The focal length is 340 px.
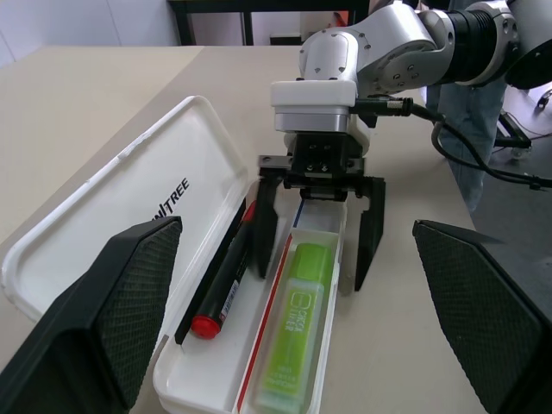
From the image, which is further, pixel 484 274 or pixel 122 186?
pixel 122 186

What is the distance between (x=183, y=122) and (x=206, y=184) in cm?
5.2

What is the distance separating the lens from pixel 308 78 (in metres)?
0.24

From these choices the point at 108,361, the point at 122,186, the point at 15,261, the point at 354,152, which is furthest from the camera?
the point at 354,152

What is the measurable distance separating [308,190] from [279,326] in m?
0.12

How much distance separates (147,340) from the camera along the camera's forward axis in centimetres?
7.6

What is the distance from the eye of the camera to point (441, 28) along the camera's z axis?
0.841 ft

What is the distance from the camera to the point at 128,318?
0.217 ft

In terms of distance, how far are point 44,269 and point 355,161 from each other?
0.20m

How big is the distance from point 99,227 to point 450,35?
284mm

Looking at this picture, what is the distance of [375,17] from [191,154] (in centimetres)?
17.7

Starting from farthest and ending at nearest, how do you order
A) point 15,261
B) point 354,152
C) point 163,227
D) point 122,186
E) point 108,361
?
point 354,152 → point 122,186 → point 15,261 → point 163,227 → point 108,361

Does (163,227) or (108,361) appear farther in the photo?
(163,227)

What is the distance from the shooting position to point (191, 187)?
0.851 ft

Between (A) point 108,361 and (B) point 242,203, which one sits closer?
(A) point 108,361

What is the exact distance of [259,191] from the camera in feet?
0.84

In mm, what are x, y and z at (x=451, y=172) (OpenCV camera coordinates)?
(174, -36, 334)

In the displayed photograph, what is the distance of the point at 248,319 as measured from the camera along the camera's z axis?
0.723 ft

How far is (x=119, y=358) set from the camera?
0.208 ft

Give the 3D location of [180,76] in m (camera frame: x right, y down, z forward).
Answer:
(-0.161, -0.227, 0.582)

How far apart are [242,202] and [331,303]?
0.403 feet

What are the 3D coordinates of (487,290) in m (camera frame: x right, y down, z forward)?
(0.043, 0.017, 0.069)

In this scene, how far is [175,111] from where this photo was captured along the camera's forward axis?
0.817 feet
